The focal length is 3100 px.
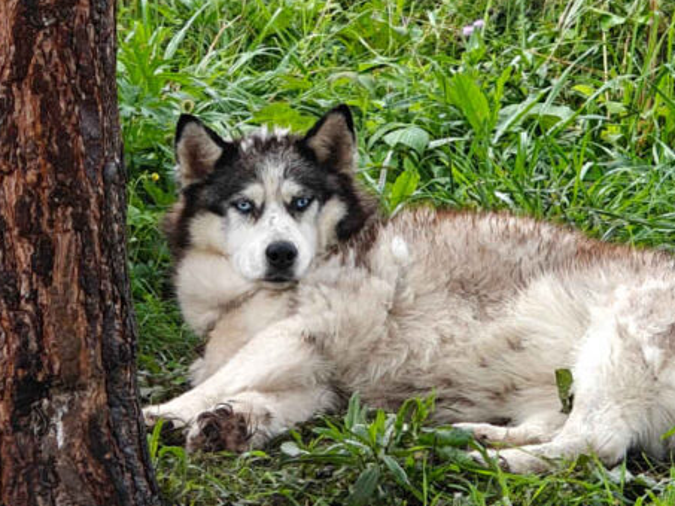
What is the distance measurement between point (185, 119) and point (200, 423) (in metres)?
1.37

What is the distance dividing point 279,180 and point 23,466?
2952mm

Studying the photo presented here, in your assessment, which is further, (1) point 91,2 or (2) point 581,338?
(2) point 581,338

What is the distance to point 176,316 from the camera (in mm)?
9668

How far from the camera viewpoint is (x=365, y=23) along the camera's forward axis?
12570 mm

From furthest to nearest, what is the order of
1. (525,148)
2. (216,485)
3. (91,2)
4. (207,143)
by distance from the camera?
(525,148), (207,143), (216,485), (91,2)

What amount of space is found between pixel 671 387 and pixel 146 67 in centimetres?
373

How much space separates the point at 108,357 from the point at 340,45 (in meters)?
6.43

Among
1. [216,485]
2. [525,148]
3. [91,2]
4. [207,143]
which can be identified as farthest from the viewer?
[525,148]

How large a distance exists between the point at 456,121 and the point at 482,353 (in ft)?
9.52

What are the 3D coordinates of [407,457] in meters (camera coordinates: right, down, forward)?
(0.16, 0.48, 7.31)

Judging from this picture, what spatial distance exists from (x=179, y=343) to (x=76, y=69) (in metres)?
3.79

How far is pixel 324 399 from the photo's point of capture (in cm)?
837

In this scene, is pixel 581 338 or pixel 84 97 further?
pixel 581 338

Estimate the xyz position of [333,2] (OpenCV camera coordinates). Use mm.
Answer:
(-19, -1060, 13058)

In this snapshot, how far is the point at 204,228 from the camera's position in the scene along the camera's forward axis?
8986 mm

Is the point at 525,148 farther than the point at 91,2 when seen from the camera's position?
Yes

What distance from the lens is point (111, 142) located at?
19.2 feet

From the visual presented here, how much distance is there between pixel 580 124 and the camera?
11.2 m

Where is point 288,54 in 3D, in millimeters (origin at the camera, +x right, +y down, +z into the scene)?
(-191, -773, 12020)

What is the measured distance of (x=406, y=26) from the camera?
12.6m

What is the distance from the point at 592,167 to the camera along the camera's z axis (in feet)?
35.3

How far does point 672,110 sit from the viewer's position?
36.4 feet
